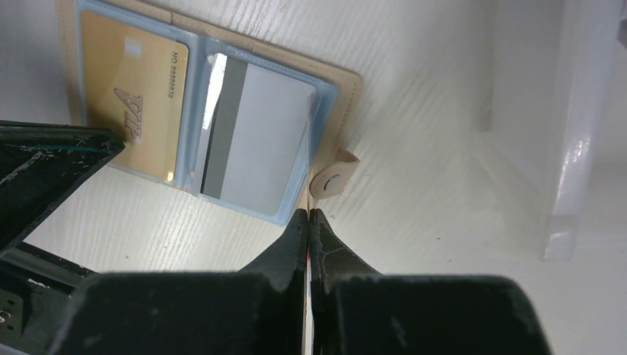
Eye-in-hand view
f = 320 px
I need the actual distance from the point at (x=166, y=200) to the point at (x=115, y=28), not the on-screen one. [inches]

4 in

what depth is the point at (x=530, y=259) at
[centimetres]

21 cm

